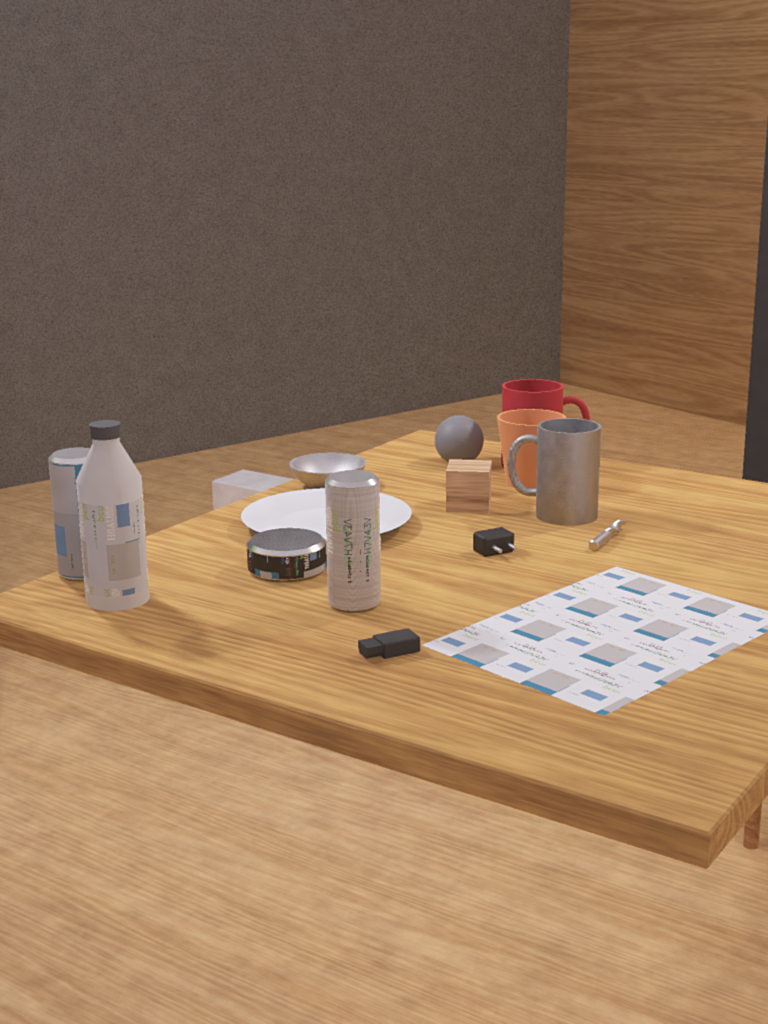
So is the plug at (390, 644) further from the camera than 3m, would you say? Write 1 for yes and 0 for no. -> 0
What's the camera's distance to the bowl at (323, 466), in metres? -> 1.81m.
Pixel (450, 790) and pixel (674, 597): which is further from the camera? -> Pixel (450, 790).
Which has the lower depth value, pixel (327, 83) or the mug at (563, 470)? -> The mug at (563, 470).
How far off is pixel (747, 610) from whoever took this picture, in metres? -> 1.35m.
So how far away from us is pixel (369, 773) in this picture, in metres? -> 2.80m.
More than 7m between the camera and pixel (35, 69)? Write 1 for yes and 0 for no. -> 0
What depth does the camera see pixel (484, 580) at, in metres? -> 1.44m.
